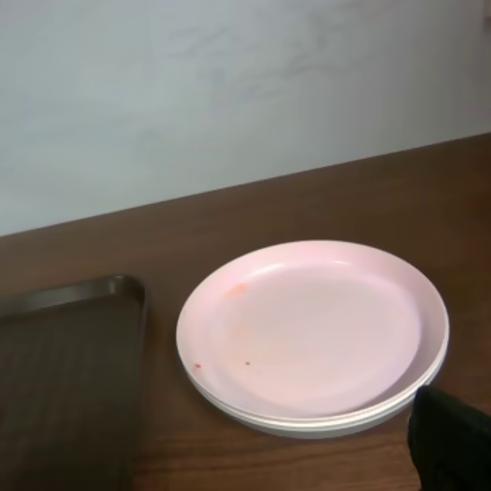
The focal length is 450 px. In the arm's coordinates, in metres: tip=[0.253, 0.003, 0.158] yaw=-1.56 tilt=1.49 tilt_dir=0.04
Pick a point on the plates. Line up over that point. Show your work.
Plates: at (308, 334)
Going straight down, the gripper lands: below the image
Gap right in the image ≈ 0.046 m
Gap up in the image ≈ 0.191 m
Image right, in the arm's axes = (cos(yaw), sin(yaw)) = (cos(-1.56), sin(-1.56)) = (0.011, -1.000)
Image up, in the arm's axes = (-sin(yaw), cos(yaw)) = (1.000, 0.011)
Move = gap right × image right + gap up × image up = 0.046 × (0.011, -1.000) + 0.191 × (1.000, 0.011) = (0.192, -0.044) m
Target = tip + move = (0.253, 0.003) + (0.192, -0.044) = (0.445, -0.041) m
Distance to move = √(0.192² + (-0.044)²) = 0.197 m
Lined up already (within 0.02 m)? 0.197 ≥ 0.02, so no
